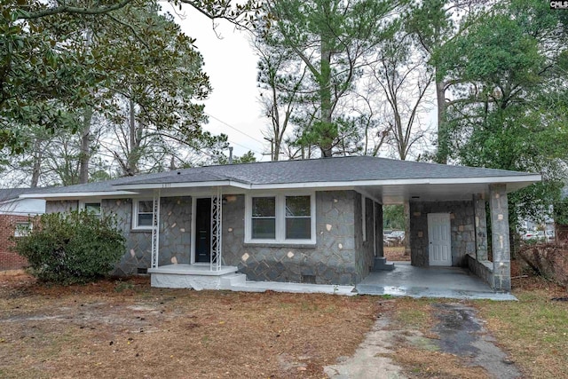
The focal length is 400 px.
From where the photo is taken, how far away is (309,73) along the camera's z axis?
56.6ft

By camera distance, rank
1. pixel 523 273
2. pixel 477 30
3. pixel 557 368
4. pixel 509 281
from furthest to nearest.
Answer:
pixel 477 30
pixel 523 273
pixel 509 281
pixel 557 368

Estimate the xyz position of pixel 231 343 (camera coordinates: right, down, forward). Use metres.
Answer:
(-0.67, 1.96, 5.11)

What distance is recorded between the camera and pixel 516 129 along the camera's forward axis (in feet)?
41.5

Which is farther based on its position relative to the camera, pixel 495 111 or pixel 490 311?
pixel 495 111

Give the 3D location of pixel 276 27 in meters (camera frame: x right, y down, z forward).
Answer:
(-0.24, -5.14, 12.73)

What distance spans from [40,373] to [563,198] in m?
15.6

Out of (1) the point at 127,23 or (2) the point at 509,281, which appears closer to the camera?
(1) the point at 127,23

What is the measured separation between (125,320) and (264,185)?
13.6 ft

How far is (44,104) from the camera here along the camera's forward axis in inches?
168

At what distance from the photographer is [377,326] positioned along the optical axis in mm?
6137

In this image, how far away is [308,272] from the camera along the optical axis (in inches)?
370

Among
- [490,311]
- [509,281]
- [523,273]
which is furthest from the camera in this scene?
[523,273]

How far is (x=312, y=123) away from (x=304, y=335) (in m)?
12.8

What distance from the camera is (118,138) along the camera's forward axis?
23.1 m

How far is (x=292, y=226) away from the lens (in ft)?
31.8

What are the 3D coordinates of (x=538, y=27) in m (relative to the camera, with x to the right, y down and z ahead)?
(8.17, -5.22, 12.93)

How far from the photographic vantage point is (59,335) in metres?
5.51

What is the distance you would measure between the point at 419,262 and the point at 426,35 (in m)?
8.79

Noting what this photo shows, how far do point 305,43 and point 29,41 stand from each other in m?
11.8

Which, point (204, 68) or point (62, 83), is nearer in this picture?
point (62, 83)

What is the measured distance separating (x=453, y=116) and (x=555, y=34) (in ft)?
13.8

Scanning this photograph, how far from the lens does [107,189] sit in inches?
442
